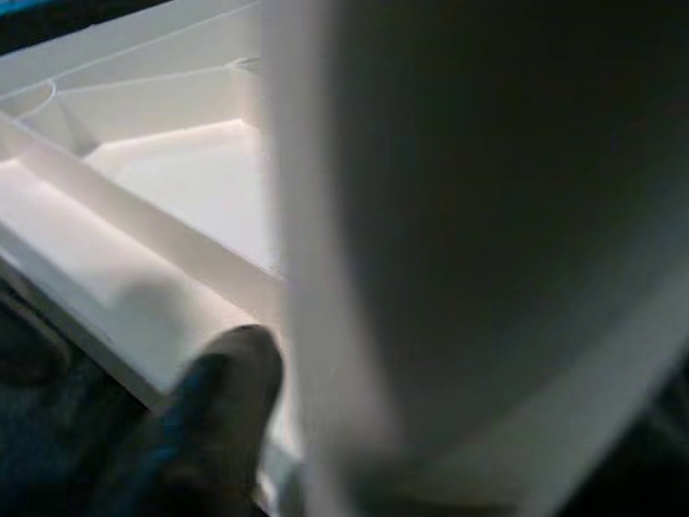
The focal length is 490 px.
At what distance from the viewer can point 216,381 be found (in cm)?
7.3

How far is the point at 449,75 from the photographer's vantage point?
51 millimetres

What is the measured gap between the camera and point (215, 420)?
0.217ft

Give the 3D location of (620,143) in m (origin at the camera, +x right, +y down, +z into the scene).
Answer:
(0.031, -0.013, 0.055)

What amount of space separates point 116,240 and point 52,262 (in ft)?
0.081

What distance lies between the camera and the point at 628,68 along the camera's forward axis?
5.1 centimetres

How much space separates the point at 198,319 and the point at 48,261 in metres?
0.076

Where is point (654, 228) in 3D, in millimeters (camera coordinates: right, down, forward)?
(41, -4, 64)

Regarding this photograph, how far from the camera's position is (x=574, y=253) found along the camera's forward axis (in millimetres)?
63

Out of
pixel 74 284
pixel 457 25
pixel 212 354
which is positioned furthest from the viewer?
pixel 74 284

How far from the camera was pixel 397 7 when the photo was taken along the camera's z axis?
4.7 centimetres

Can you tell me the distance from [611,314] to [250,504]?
58 mm

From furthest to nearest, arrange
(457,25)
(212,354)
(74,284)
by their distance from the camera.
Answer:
1. (74,284)
2. (212,354)
3. (457,25)

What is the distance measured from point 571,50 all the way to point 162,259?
0.166 m

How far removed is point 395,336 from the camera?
6.3 centimetres

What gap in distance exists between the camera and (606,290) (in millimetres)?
68

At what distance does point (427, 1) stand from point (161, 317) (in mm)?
143

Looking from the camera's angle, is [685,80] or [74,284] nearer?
[685,80]

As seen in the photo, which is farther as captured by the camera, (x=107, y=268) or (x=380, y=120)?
(x=107, y=268)

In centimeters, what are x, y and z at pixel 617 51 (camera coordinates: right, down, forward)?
(2.7, -2.1, 4.9)

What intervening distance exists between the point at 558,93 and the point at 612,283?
0.097 ft

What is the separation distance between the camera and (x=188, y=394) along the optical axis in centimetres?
7.0

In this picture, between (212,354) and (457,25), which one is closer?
(457,25)
